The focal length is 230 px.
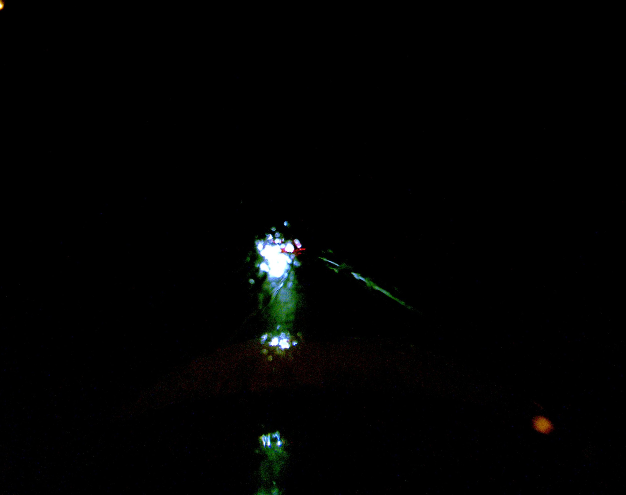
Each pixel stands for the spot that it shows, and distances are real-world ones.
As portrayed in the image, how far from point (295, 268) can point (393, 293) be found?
444 inches

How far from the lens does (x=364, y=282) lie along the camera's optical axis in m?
10.3

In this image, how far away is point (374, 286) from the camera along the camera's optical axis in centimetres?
899

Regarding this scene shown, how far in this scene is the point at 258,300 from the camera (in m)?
6.88

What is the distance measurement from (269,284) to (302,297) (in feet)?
10.3

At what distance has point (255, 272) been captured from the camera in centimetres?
1517

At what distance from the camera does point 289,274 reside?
13981 mm

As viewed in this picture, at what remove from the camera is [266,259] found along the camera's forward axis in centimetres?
3272

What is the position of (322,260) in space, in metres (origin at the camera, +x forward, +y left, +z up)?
(27.94, -0.59, -1.71)

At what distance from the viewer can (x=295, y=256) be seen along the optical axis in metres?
49.7

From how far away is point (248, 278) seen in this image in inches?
478

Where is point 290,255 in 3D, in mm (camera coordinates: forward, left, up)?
(49705, 5612, -1965)

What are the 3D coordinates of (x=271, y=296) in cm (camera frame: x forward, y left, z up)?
(771, 151, -164)

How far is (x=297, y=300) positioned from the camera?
7.17 m
